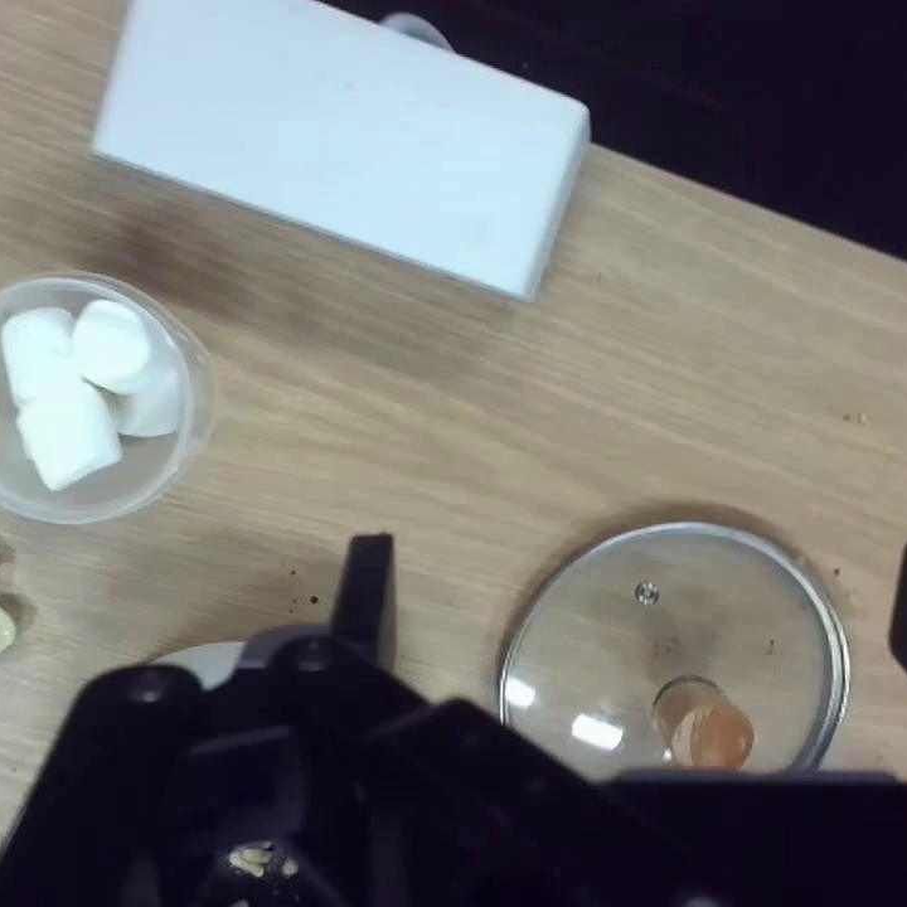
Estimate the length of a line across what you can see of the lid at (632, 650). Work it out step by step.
Real size: about 16.6 cm
Edges: (505, 656), (844, 641)
Size in pixels = sqrt((844 - 505)^2 + (656 - 641)^2) = 339 px
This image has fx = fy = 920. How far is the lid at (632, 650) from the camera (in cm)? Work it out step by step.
Distance from the camera = focal length * real size / size in pixels = 920 * 16.6 / 339 = 45.1 cm
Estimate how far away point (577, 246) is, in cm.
40.5
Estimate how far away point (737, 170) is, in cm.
117.9
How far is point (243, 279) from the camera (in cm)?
39.4
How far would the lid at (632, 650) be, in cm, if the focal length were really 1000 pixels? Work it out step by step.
Distance from the camera = focal length * real size / size in pixels = 1000 * 16.6 / 339 = 49.0 cm
